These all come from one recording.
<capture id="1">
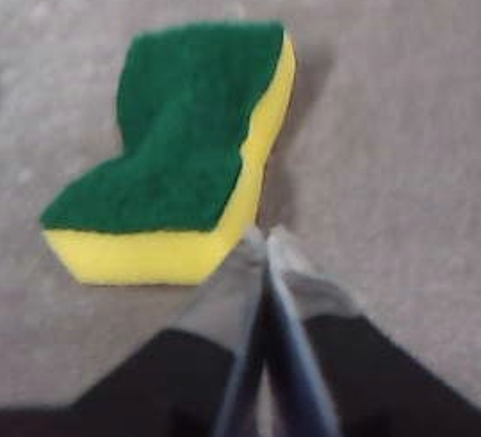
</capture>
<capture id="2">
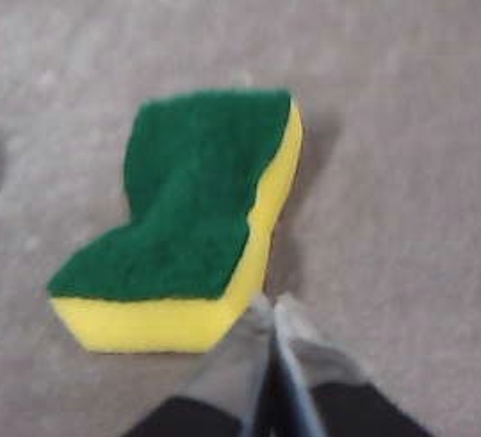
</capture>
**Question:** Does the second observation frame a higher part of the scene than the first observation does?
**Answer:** Yes.

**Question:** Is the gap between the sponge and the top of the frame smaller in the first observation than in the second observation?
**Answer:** Yes.

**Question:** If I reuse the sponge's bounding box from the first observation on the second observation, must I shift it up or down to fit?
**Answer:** Down.

